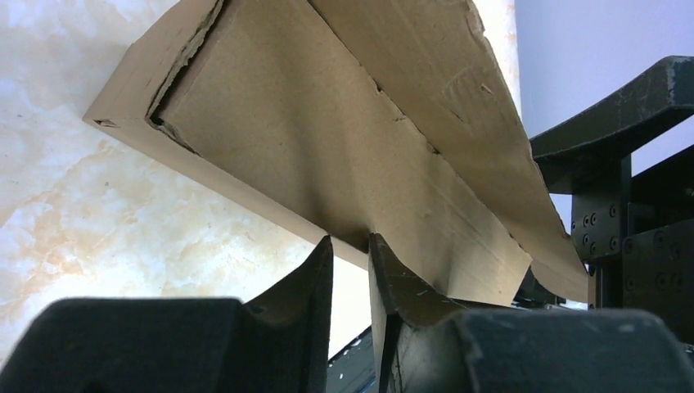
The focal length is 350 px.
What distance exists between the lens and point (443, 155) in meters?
0.169

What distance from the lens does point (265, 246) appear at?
0.323 metres

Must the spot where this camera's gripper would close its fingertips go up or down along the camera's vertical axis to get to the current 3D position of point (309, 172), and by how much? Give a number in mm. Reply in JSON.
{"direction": "up", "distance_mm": 28}

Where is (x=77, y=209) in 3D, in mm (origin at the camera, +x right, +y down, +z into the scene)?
(-177, 8, 225)

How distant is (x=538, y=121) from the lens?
0.743 meters

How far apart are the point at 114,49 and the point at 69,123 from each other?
0.057m

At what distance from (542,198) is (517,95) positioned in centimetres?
63.5

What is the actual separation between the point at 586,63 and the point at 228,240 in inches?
28.00

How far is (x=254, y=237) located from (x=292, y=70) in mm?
225

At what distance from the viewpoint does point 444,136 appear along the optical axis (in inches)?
5.80

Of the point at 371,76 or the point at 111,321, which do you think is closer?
the point at 111,321

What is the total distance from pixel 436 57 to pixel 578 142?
3.38 inches

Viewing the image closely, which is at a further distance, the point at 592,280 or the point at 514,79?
the point at 514,79

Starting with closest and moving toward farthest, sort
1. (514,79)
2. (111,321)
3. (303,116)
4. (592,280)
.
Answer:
(111,321)
(303,116)
(592,280)
(514,79)

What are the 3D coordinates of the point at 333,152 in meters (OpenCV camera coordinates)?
(-0.007, -0.016, 0.130)

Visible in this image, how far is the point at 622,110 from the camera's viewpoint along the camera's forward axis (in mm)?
133

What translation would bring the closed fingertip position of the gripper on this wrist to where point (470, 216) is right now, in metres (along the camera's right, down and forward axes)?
(0.066, -0.008, 0.049)

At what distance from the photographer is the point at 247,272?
1.025ft

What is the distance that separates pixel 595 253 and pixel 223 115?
0.570ft

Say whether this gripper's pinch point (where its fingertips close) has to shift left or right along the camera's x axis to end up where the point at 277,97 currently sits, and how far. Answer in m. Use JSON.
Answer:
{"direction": "left", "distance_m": 0.024}

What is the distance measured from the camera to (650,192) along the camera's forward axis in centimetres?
15.0

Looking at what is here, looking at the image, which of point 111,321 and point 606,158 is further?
point 606,158

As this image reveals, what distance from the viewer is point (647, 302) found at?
12.9cm

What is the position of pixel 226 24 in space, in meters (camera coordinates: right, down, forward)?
(-0.035, -0.048, 0.099)

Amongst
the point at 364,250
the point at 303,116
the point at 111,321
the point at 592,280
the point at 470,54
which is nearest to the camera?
the point at 111,321

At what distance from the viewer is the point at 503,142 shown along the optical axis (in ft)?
0.413

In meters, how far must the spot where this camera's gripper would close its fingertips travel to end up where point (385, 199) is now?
0.023
